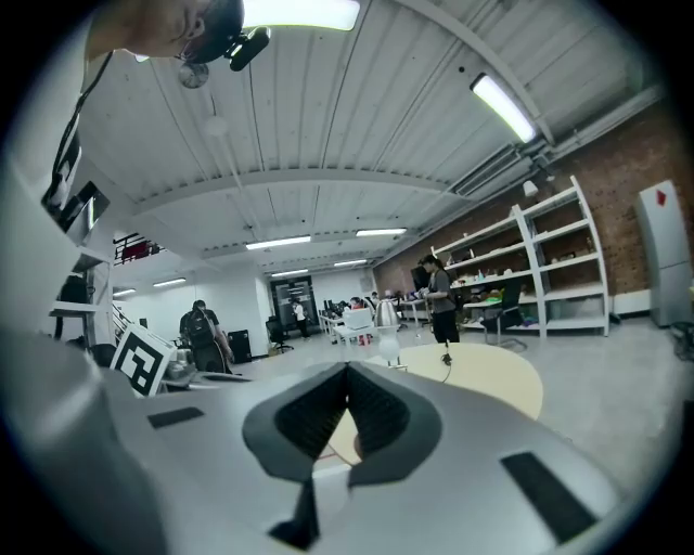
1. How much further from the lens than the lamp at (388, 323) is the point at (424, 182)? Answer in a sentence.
It's 6.5 ft deeper.
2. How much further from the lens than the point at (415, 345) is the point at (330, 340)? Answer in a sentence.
It's 5.4 ft deeper.
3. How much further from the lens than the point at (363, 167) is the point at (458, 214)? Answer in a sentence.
It's 4.1 ft deeper.
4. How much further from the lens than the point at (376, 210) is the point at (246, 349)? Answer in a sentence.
It's 1.7 ft deeper.
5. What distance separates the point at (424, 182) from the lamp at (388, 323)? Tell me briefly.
Best guess: 9.4 ft.
